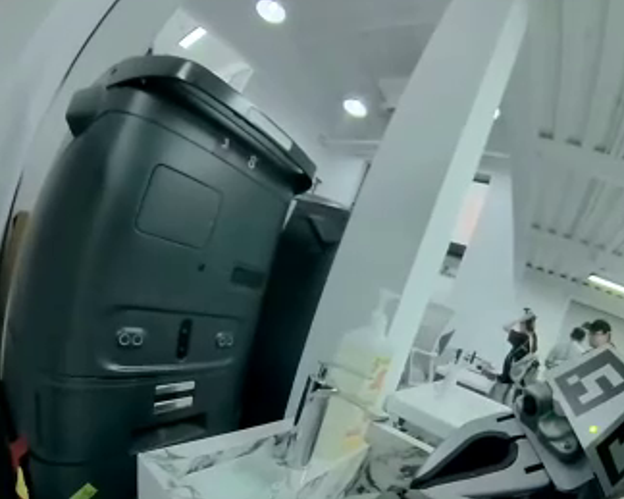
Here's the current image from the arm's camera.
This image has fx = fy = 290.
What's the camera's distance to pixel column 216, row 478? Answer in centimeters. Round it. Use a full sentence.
In this image, the depth of pixel column 216, row 478 is roughly 31cm.
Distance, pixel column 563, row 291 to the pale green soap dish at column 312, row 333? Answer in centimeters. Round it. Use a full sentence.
I can't tell, because I don't see any pale green soap dish.
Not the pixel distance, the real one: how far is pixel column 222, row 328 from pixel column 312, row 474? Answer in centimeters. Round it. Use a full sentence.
Measured in 3D, the distance from pixel column 222, row 328 to pixel column 312, row 474 is 42cm.
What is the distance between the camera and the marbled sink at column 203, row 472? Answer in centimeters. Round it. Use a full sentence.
The estimated depth of the marbled sink at column 203, row 472 from the camera is 30cm.
